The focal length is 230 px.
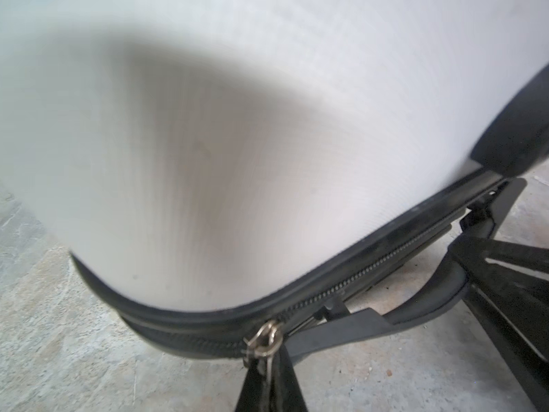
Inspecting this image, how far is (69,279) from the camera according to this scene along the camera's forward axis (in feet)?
0.619

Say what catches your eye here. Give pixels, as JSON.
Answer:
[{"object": "black zipper band", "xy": [375, 267]}]

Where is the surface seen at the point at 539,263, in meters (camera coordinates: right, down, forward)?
(0.138, 0.028, 0.123)

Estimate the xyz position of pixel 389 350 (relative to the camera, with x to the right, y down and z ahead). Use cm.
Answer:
(8.0, 9.5, 16.0)

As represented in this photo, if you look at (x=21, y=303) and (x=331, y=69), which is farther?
(x=21, y=303)

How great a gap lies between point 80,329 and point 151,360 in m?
0.063

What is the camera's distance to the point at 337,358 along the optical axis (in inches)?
6.10

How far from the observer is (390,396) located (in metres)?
0.142

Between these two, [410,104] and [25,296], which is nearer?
[410,104]

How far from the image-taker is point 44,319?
16.7 centimetres

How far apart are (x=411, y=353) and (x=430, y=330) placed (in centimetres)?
2.4

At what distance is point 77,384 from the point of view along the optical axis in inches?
5.56

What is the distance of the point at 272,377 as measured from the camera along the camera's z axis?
2.68 inches

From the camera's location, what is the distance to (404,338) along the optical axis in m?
0.165

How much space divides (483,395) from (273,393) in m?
0.169

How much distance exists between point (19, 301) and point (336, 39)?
0.895 ft

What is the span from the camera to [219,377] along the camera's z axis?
146 millimetres

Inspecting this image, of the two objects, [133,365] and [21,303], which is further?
[21,303]
